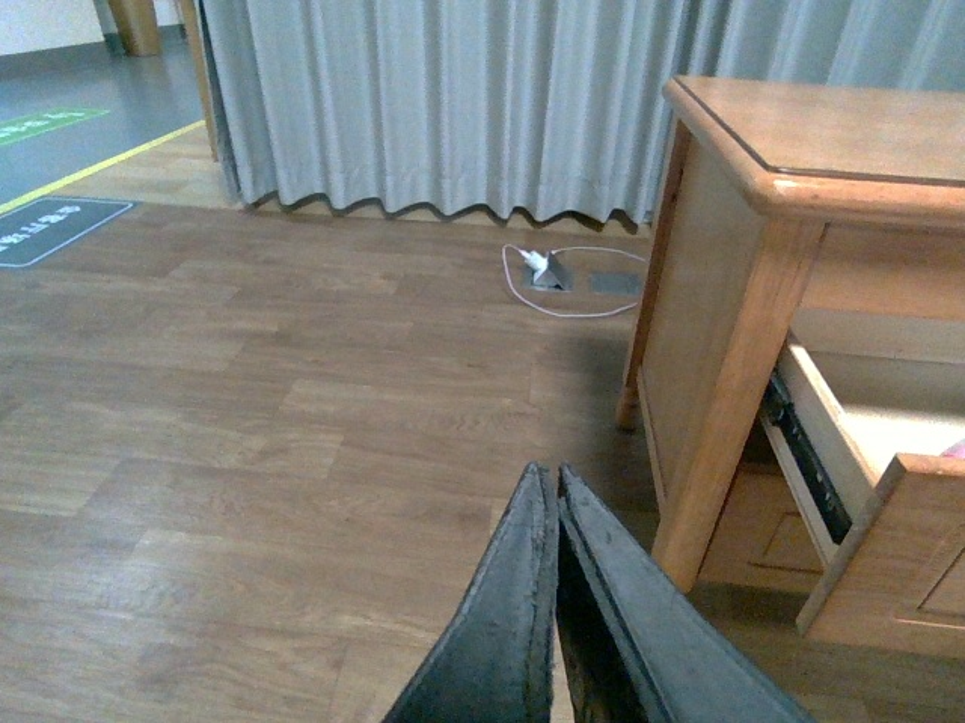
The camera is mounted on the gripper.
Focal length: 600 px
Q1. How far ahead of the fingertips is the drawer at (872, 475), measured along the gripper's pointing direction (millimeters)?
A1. 176 mm.

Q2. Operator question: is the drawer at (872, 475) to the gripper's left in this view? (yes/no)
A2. No.

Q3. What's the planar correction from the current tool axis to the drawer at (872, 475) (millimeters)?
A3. Right: 206 mm, down: 144 mm.

